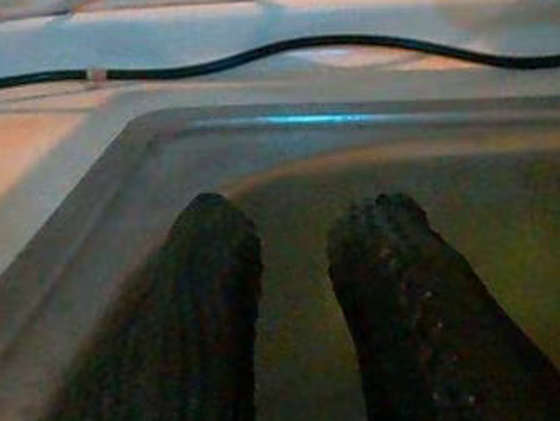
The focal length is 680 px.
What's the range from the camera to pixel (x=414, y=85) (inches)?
13 in

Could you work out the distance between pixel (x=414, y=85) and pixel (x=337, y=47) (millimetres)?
49 mm

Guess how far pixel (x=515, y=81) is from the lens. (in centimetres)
32 cm

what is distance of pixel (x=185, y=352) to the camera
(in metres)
0.07 m

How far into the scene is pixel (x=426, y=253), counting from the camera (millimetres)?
82 mm

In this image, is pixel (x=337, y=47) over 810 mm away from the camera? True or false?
false

